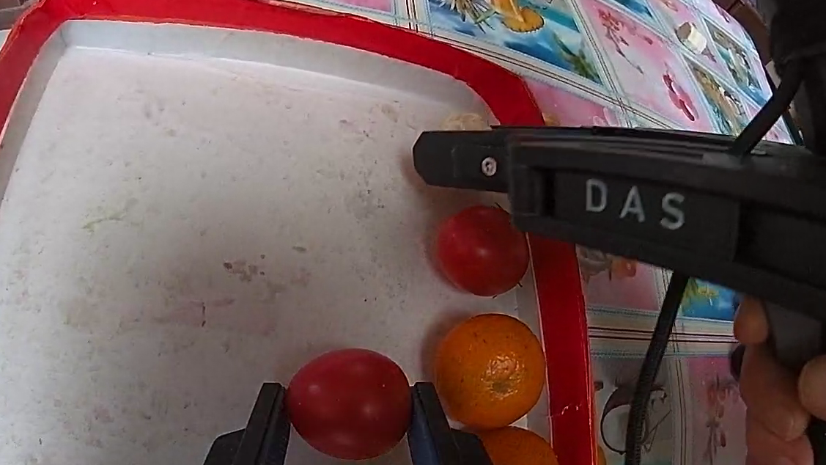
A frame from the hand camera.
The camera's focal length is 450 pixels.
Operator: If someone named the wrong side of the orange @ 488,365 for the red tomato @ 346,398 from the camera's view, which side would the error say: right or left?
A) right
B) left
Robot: A
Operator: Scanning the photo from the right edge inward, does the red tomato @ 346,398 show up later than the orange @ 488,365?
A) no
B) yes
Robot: B
